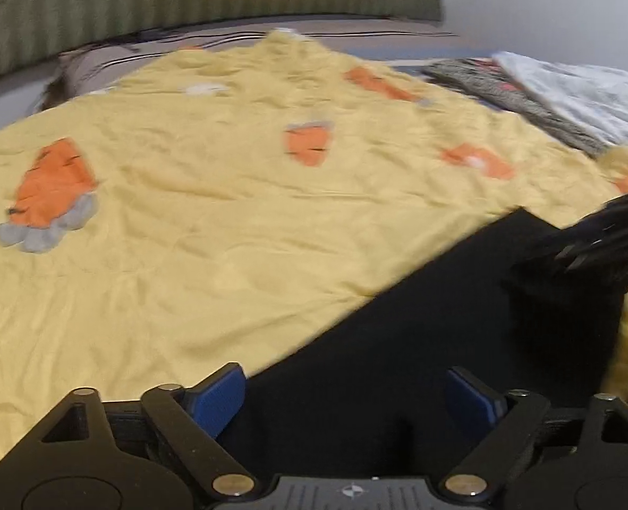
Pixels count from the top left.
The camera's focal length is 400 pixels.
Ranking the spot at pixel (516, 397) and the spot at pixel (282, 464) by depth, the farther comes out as the spot at pixel (282, 464).
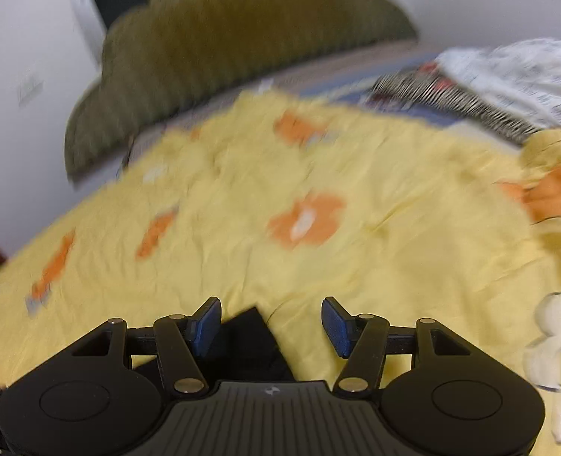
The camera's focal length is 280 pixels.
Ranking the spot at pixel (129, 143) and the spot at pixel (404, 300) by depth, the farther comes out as the spot at pixel (129, 143).
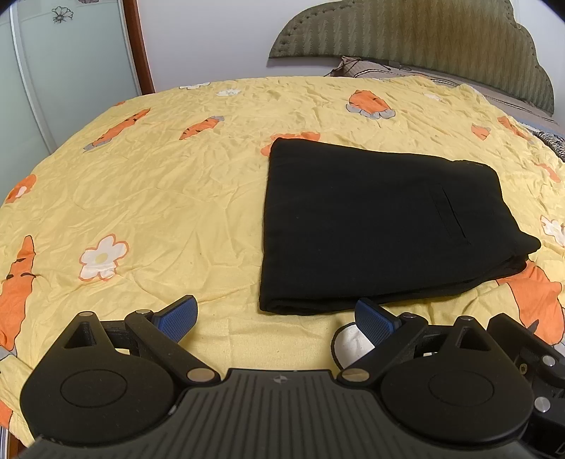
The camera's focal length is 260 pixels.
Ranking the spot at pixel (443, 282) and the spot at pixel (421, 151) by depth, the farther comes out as the spot at pixel (421, 151).
